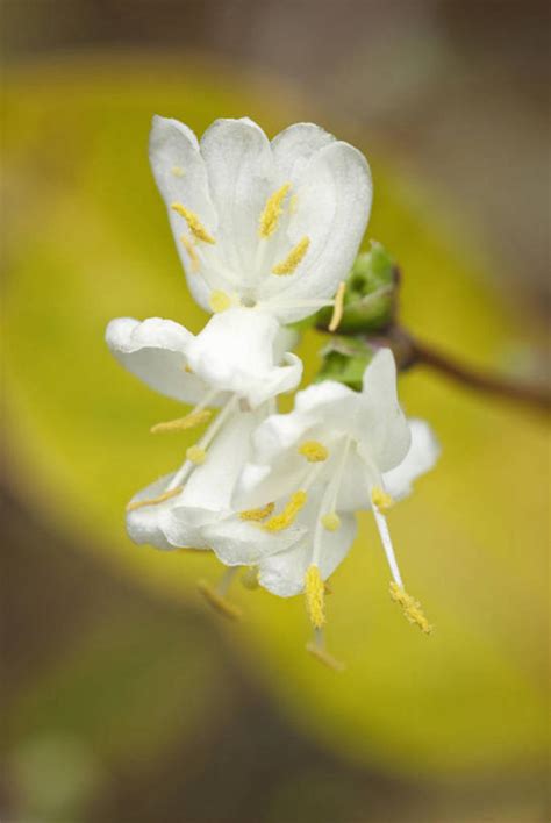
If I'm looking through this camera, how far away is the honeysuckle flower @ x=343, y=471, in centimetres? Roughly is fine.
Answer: The honeysuckle flower @ x=343, y=471 sits about 9 centimetres away.
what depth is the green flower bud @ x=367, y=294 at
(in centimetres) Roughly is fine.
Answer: I'd estimate 10 centimetres.
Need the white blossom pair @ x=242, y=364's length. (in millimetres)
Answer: It's 29 millimetres long.
